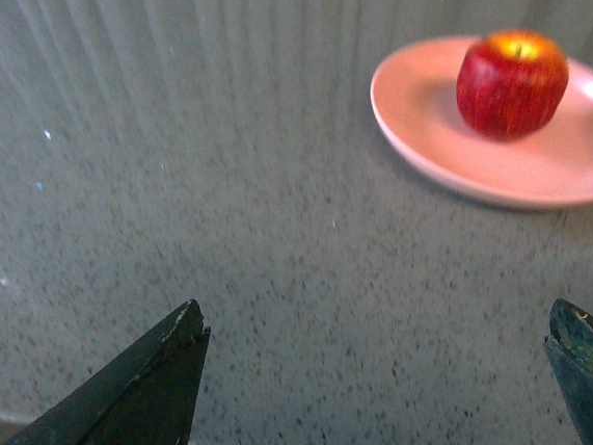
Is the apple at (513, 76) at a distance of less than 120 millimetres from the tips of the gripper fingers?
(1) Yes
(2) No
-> 2
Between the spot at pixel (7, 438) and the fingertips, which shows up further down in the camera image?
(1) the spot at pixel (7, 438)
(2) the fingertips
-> 1
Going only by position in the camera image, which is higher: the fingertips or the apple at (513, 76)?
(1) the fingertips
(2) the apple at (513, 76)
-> 2
